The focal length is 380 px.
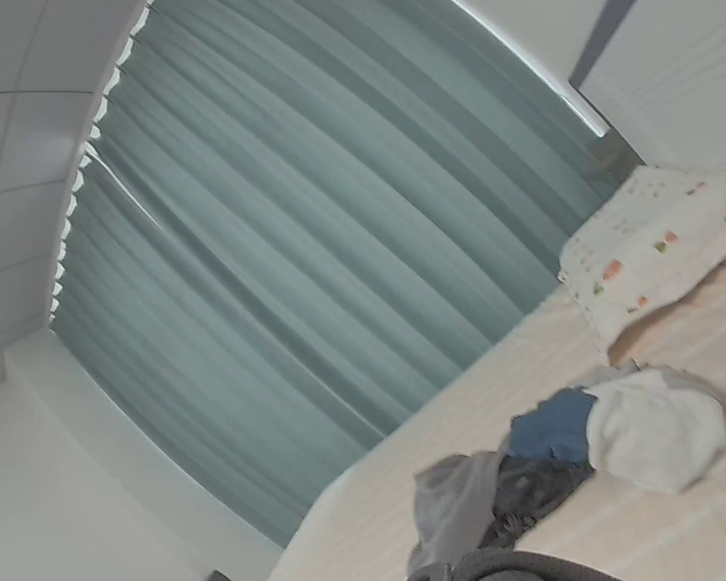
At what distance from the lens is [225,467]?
2.54m

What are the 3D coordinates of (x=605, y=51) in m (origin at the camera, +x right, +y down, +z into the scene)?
(0.469, -0.532, 0.650)

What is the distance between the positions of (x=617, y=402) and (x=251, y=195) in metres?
1.82

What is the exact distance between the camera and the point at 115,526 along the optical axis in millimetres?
2340

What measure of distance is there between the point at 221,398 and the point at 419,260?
1545 mm

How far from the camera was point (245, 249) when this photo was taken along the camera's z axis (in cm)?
194.8

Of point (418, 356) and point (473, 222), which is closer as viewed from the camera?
point (473, 222)

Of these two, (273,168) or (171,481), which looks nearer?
(273,168)

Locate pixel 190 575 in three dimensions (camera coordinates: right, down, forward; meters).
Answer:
(-1.437, 2.040, 2.333)

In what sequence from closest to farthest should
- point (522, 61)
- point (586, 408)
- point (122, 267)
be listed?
1. point (586, 408)
2. point (522, 61)
3. point (122, 267)

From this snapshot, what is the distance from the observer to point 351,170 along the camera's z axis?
1651mm

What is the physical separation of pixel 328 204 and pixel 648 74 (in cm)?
134.2

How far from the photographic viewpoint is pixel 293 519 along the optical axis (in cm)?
245.6

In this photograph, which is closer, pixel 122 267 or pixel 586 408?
pixel 586 408

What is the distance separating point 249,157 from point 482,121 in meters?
1.05

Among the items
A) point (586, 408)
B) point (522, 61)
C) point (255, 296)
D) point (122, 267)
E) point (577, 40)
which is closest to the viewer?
point (586, 408)

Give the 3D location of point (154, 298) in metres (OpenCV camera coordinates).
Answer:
(-1.296, 0.013, 2.301)

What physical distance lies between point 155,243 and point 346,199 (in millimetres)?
1231

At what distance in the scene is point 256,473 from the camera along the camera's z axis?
2.44m

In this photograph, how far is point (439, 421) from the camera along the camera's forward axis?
1142 millimetres

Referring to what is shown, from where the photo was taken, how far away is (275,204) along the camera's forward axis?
5.976 feet

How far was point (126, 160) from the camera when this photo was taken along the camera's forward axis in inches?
82.93

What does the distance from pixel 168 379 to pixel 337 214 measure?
168.5cm
